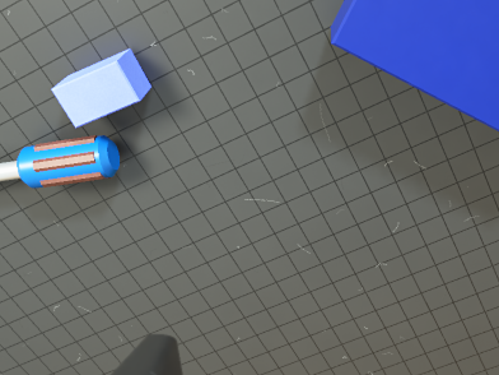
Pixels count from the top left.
The block @ column 470, row 43 and the screwdriver @ column 44, row 165 sit about 19.7 cm from each other.
From the look of it, the block @ column 470, row 43 is 25.0 cm from the camera.
From the look of it, the screwdriver @ column 44, row 165 is 30.9 cm from the camera.
Going straight from point column 283, row 223 to point column 14, row 73 covers 14.5 cm.
From the camera, point column 396, row 206 is more distant than point column 359, row 34 by 6.7 cm.
Seen from the camera, point column 283, row 223 lies at a depth of 33.3 cm.
